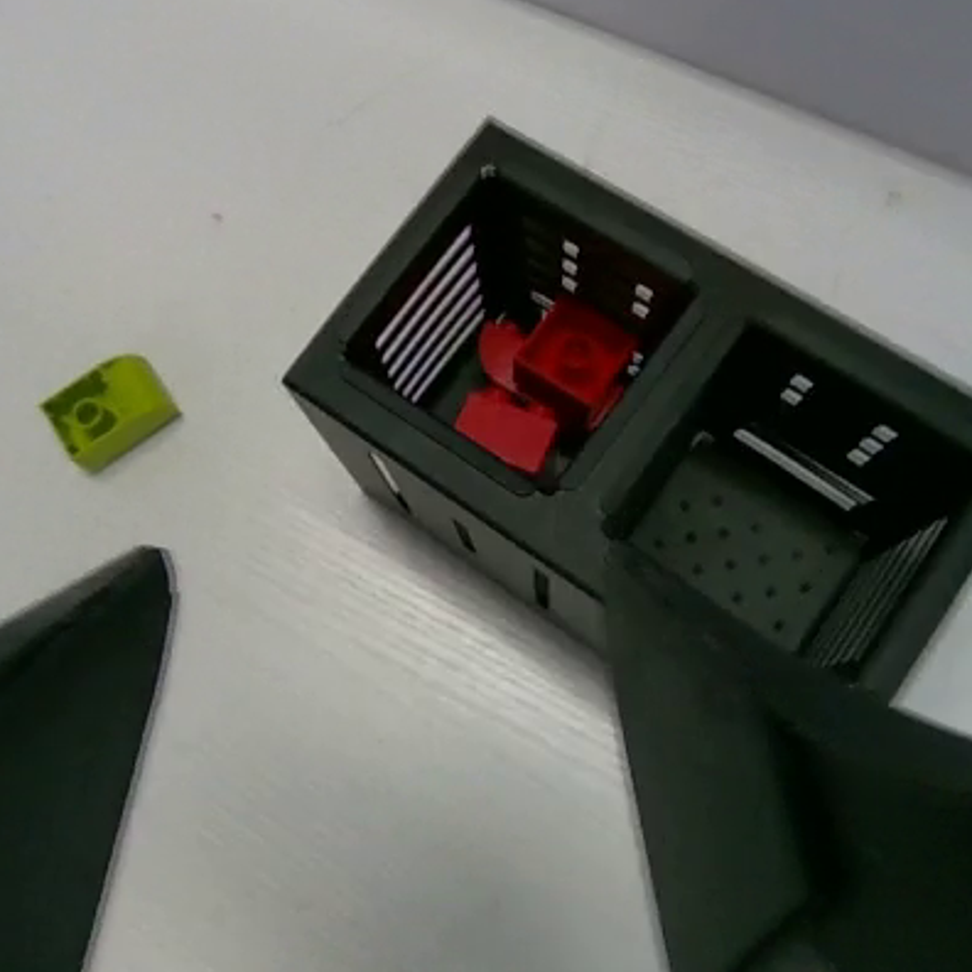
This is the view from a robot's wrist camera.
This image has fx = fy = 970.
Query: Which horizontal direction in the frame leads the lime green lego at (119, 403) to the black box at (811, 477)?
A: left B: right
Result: B
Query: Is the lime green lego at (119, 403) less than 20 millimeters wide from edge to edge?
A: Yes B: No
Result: B
